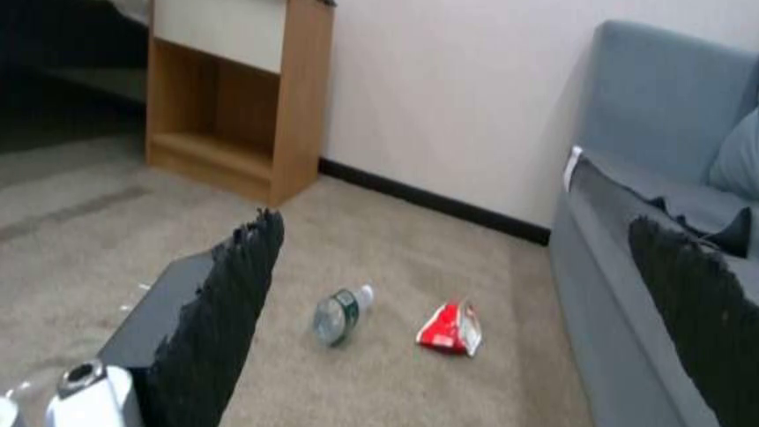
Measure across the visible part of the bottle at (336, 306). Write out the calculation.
True size: about 7.0 cm
Opposite edges: (325, 298), (357, 323)
Size in pixels = sqrt((357 - 325)^2 + (323 - 298)^2) = 41 px
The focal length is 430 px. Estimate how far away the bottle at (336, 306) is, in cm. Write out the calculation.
Depth = focal length * true size / size in pixels = 430 * 7.0 / 41 = 73.4 cm
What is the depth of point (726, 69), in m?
1.175
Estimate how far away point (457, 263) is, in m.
1.194
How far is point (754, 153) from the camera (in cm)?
105.6
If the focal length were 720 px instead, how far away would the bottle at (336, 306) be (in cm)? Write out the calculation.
Depth = focal length * true size / size in pixels = 720 * 7.0 / 41 = 122.9 cm
